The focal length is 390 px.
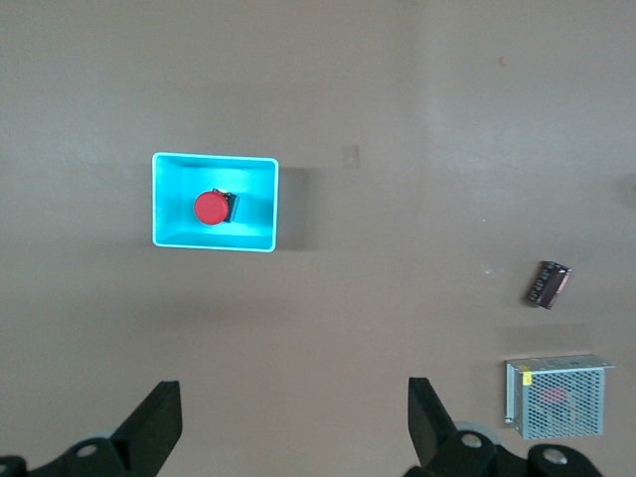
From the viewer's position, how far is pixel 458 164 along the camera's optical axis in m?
0.51

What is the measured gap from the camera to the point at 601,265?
526 mm

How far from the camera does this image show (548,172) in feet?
1.67

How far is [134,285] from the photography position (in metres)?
0.52

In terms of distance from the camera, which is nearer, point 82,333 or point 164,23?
point 164,23

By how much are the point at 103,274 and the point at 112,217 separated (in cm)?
8.0

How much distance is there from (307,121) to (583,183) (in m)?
0.38

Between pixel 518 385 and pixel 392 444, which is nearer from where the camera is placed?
pixel 518 385

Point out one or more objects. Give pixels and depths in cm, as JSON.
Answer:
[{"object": "red button", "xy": [211, 209], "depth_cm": 43.4}, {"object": "cyan bin", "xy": [163, 198], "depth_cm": 46.0}]

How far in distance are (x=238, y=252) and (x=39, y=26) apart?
14.74 inches

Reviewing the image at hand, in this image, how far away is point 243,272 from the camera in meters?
0.52

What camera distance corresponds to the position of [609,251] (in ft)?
1.72

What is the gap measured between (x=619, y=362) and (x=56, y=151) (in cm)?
82.7

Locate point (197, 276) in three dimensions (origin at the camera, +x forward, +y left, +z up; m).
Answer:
(0.523, 0.168, -0.046)

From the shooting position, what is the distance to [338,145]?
50.2cm

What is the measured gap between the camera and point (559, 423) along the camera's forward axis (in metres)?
0.52

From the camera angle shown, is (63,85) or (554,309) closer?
(63,85)

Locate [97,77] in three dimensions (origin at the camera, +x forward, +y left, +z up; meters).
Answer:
(0.487, 0.285, 0.212)
